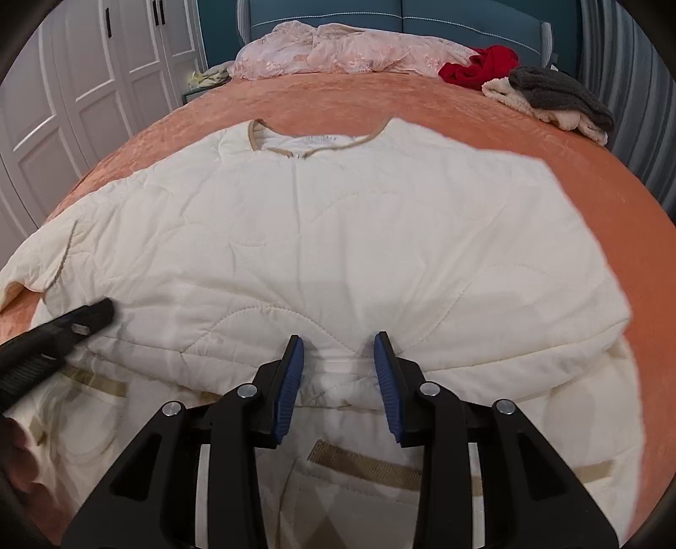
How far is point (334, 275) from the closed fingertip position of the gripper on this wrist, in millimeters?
36

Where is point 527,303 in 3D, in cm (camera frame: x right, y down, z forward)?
(10.2, 1.6, 11.2)

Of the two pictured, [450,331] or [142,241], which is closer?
[450,331]

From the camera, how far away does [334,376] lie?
105mm

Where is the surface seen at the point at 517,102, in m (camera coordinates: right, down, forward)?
(0.589, -0.561, 0.556)

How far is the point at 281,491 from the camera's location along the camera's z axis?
0.237ft

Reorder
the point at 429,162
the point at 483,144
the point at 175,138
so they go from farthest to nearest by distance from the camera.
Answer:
the point at 175,138 → the point at 483,144 → the point at 429,162

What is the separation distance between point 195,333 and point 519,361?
0.531ft

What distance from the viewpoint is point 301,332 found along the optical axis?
118 mm

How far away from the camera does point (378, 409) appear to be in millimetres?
94

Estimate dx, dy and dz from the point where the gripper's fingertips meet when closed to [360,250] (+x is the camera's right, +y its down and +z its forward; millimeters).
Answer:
(12, -49, 16)

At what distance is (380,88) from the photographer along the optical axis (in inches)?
21.79

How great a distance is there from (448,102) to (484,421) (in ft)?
2.13

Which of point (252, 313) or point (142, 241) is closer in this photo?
point (252, 313)

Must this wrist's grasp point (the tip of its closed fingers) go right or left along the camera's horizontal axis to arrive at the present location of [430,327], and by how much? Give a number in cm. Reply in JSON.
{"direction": "right", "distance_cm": 4.2}

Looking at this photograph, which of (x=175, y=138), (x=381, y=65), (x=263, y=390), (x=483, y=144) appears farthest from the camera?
(x=381, y=65)

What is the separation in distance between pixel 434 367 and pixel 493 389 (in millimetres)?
31

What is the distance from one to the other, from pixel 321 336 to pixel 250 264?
0.197 feet

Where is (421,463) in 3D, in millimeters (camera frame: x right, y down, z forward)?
(32, 74, 77)

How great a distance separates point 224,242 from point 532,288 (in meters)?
0.19

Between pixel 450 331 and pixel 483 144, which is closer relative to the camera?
pixel 450 331

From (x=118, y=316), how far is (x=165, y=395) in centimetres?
7.5

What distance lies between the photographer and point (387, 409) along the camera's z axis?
0.260ft

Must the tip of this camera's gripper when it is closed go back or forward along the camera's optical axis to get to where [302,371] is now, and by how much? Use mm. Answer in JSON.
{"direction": "back", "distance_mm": 22}

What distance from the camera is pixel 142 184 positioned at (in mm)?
233

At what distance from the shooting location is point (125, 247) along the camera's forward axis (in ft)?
0.54

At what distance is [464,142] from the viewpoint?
1.002 feet
